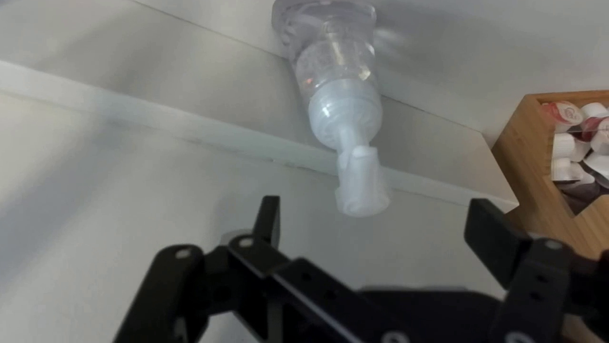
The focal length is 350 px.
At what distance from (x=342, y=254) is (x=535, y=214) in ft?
0.79

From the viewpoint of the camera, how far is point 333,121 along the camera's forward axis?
0.19m

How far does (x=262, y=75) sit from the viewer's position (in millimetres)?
284

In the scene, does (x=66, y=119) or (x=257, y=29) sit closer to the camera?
(x=66, y=119)

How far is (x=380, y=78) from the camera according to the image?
0.34m

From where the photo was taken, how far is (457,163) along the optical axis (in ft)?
1.14

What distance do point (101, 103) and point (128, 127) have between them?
20 mm

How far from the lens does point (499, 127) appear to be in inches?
16.13

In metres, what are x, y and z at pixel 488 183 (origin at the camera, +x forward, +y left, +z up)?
(0.350, -0.181, -0.011)

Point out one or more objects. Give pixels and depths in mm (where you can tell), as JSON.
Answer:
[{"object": "clear pump bottle", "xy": [344, 102]}, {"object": "wall", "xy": [142, 214], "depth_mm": 193}, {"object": "wooden box", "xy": [528, 153], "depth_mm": 365}]

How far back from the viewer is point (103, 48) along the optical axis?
22.3 centimetres

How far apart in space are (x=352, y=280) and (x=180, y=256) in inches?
5.88

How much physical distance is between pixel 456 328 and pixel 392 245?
0.615ft

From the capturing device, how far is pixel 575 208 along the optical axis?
1.102 ft

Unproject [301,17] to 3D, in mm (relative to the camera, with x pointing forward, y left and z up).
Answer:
(273, 4, 121)

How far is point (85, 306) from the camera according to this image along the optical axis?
0.15 m

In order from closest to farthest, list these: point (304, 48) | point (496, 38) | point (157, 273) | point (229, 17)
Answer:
point (157, 273) → point (304, 48) → point (229, 17) → point (496, 38)

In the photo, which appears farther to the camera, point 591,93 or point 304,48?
point 591,93
